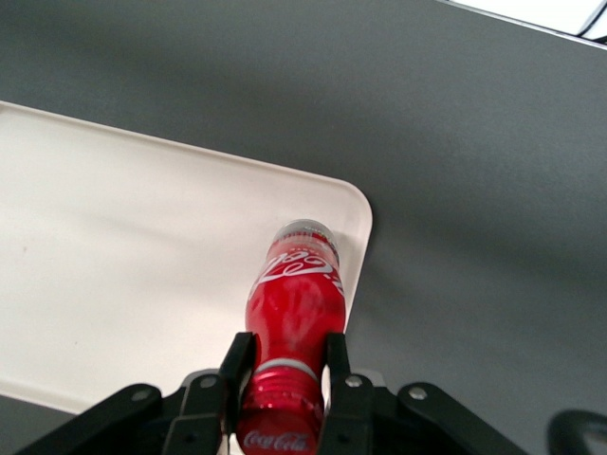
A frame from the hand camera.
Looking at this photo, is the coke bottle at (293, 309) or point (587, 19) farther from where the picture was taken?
Comparing point (587, 19) and the coke bottle at (293, 309), the more distant object is point (587, 19).
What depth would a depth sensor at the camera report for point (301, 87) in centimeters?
From the lens, point (301, 87) is about 32.6 cm away.
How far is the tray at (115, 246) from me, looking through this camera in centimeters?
The image puts the tray at (115, 246) at a depth of 34.0 cm.
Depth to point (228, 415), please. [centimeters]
Relative to the camera, point (228, 415) sits at a depth of 11.0 cm.
